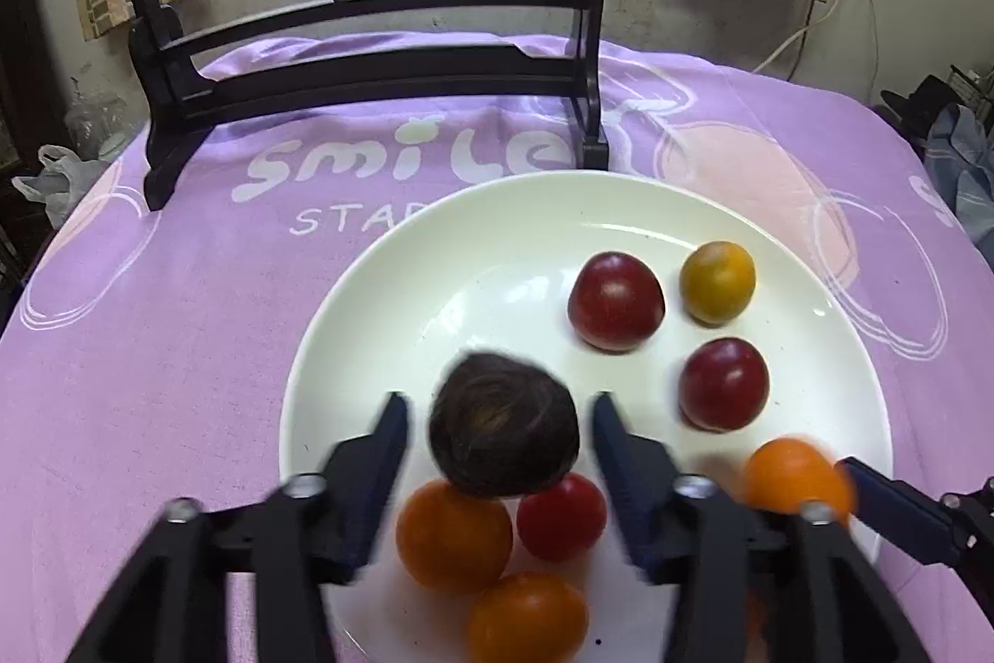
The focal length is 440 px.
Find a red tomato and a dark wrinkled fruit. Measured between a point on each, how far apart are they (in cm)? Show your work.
Red tomato: pixel (561, 522), depth: about 12.3 cm
Dark wrinkled fruit: pixel (503, 422), depth: about 10.6 cm
Gap in the image plane: about 4.3 cm
Depth gap = 12.3 - 10.6 = 1.7 cm
Total distance = sqrt(gap in the image plane^2 + depth gap^2) = sqrt(4.3^2 + 1.7^2) = 4.6 cm
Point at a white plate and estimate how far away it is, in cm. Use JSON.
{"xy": [483, 269], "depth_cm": 21.0}
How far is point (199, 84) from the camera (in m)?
0.292
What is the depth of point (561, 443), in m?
0.105
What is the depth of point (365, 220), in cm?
23.8
